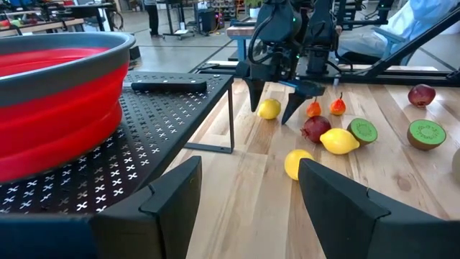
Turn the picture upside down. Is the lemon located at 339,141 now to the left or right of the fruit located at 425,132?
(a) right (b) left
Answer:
a
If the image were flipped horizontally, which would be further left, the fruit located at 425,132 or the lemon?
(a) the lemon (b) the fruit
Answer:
b
